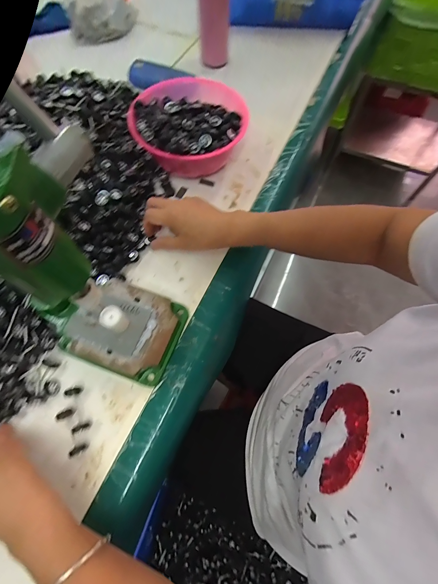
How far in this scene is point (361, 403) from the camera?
24.1 centimetres

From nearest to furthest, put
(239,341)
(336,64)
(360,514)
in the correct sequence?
(360,514) < (239,341) < (336,64)

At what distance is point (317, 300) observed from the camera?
1.286 m

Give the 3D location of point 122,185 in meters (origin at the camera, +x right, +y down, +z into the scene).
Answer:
(-0.157, -0.173, 0.446)

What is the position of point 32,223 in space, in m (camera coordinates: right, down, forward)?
(-0.106, -0.039, 0.155)

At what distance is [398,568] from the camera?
0.165 metres

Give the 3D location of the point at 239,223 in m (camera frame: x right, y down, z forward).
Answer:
(0.027, -0.092, 0.371)

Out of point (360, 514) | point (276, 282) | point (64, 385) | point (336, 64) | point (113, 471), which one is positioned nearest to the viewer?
point (360, 514)

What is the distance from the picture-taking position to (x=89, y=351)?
345mm

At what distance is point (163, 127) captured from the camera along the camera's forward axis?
16.82 inches

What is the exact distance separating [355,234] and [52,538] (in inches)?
17.98

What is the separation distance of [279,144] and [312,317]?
31.78 inches

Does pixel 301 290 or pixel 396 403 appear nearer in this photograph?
pixel 396 403

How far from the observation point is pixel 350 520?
0.201m

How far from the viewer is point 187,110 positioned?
449 millimetres

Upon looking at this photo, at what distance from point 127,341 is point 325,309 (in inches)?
44.83

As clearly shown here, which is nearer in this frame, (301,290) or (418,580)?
(418,580)

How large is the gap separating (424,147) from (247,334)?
1.696 meters

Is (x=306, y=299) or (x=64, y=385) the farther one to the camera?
(x=306, y=299)

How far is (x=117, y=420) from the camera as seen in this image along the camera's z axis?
34.4cm

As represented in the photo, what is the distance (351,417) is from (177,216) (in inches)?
12.06

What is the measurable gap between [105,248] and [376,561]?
42.8 centimetres

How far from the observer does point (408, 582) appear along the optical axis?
0.518 feet
